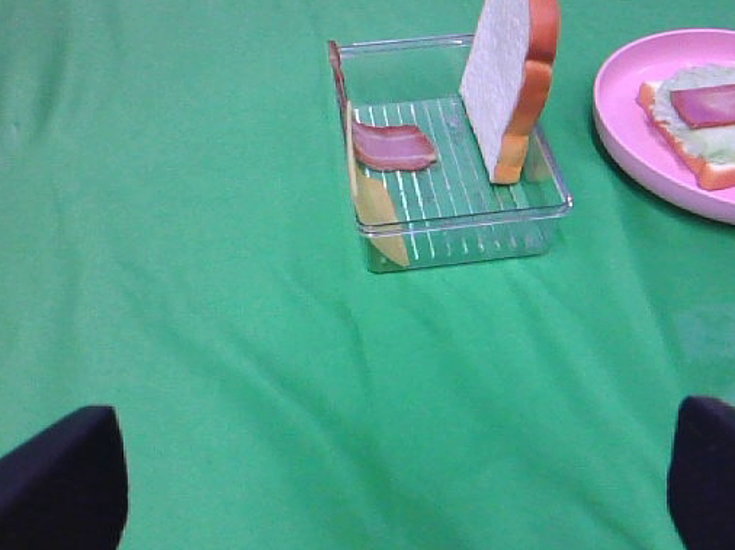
Please say if the crust at (713, 177) is on the left or right of the tool. Right
Project the fingertip-to-crust at (713, 177) vector onto the approach axis: how long is it? A rough figure will do. 38cm
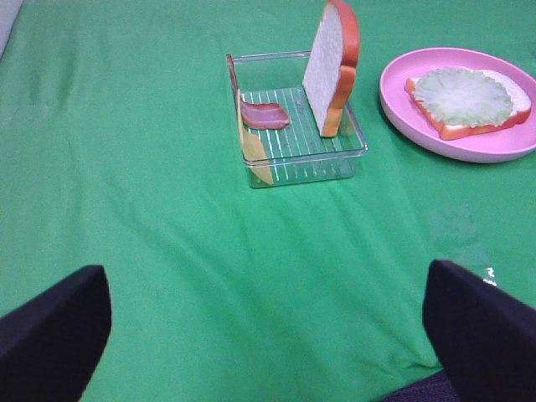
Please say if the crust at (449, 133) is on the left or right of the tool. Right
Project the fingertip-to-crust at (449, 133) vector onto the approach axis: how long is it? A rough figure will do. 38cm
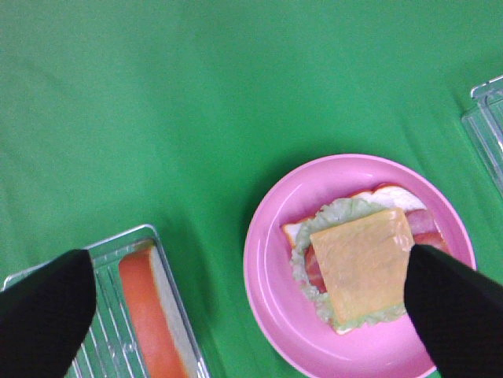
Please say if the cheese at (362, 253) is on the left or right of the tool. Right
Project the fingertip-to-plate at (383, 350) vector onto the approach axis: how long is it? A rough figure will do. 17cm
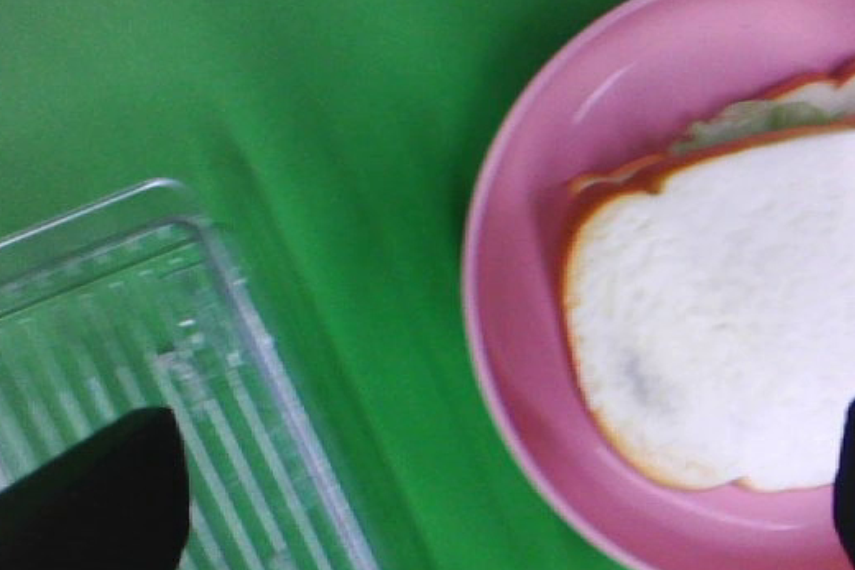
Please say if the plate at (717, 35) is on the left or right of the tool. Right
Project the fingertip-to-plate vector onto the approach axis: how long is it? A rough figure will do. 17cm
